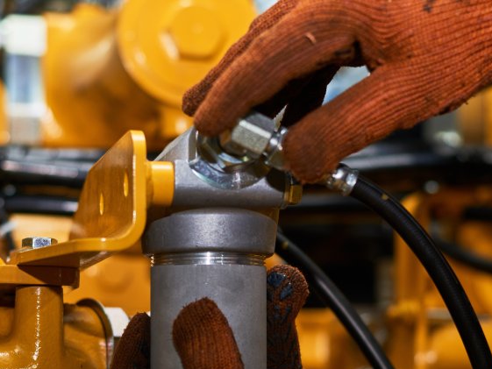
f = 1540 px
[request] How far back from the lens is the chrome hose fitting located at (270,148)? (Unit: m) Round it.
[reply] Close to 0.80 meters.
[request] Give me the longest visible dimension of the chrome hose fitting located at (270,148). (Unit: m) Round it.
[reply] 0.07 meters.
